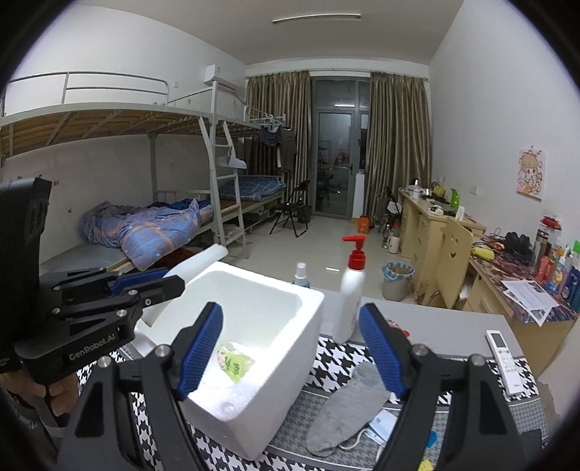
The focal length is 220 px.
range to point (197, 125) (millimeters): 2019
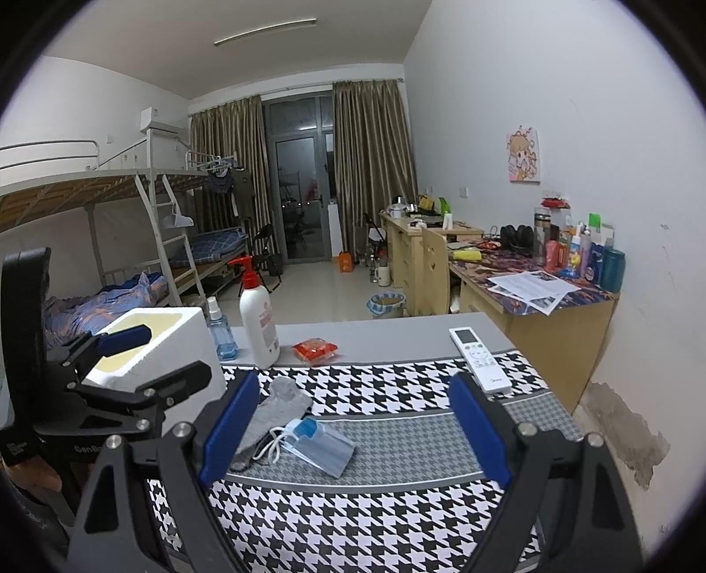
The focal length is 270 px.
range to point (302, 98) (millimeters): 3152
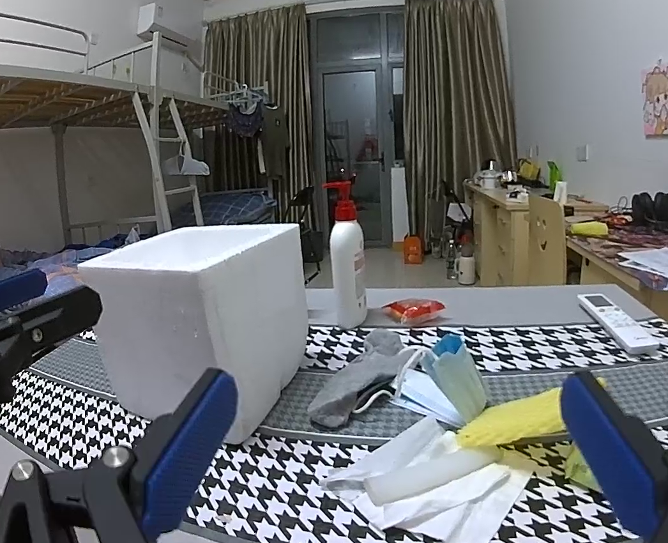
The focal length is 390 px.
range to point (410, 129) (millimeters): 3696
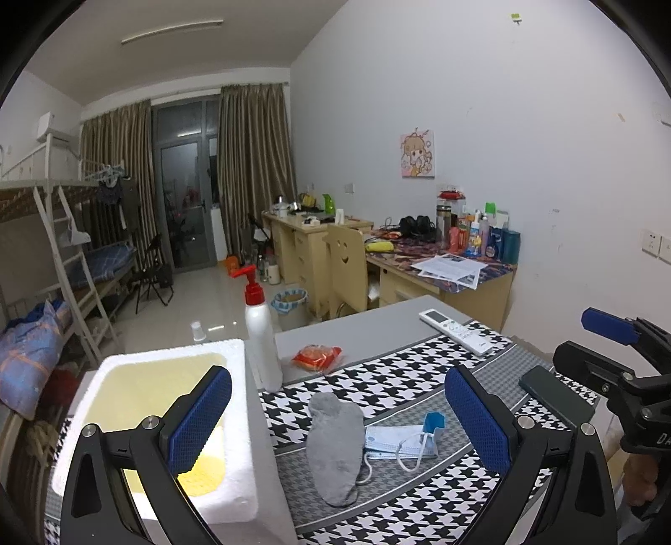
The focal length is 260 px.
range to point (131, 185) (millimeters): 2332
